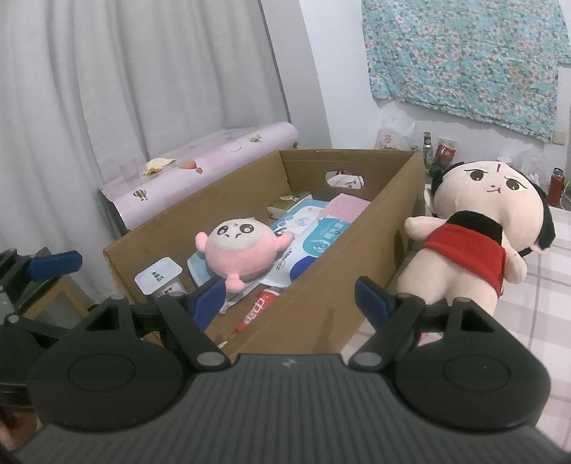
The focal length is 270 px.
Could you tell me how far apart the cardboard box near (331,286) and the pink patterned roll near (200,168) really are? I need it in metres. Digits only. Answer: 0.762
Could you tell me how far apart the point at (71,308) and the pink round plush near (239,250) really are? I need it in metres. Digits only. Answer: 1.140
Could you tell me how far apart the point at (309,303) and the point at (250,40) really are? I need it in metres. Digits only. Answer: 1.538
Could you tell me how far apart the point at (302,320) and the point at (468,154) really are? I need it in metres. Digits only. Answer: 1.702
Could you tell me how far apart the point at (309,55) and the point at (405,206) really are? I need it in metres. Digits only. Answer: 1.275
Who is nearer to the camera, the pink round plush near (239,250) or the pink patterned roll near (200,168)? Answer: pink round plush
